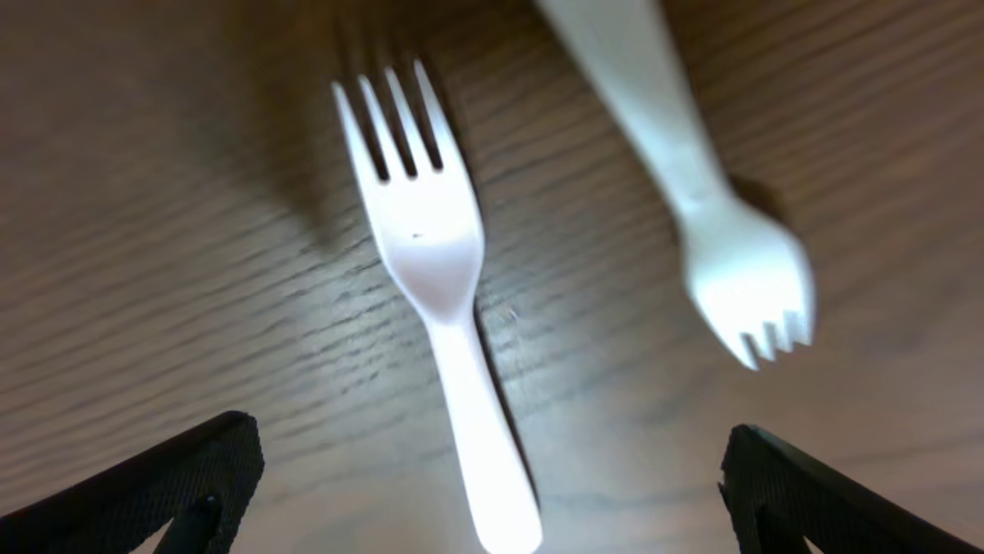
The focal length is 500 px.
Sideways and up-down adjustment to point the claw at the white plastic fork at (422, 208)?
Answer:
Left by 0.6 inches, up by 1.5 inches.
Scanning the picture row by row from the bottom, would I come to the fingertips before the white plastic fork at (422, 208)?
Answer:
Yes.
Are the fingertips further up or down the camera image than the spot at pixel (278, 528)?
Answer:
Up.
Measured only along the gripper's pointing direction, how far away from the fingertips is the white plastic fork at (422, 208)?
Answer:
Approx. 1.6 inches.
